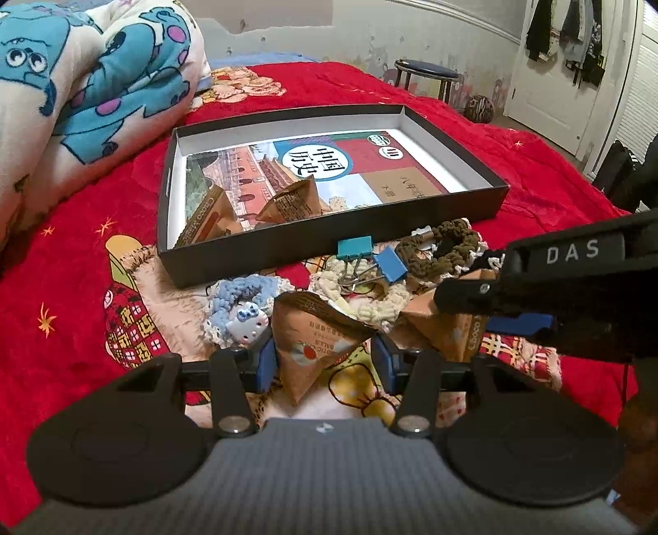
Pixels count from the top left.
less depth (the ball at x=479, y=109 vs the brown triangular snack packet at x=316, y=341): The brown triangular snack packet
less depth (the black shallow box at x=329, y=243 vs the cat charm at x=242, y=312): The cat charm
less depth (the book at x=329, y=164 vs the stool at x=427, y=74): The book
less depth (the white door at x=548, y=99 vs point x=563, y=363): Point x=563, y=363
less depth (point x=145, y=96 vs point x=304, y=417): Point x=304, y=417
less depth (point x=535, y=277 vs point x=390, y=289): Point x=535, y=277
lens-to-point x=239, y=43 distance: 957 millimetres
point x=291, y=48 depth value: 1090 millimetres
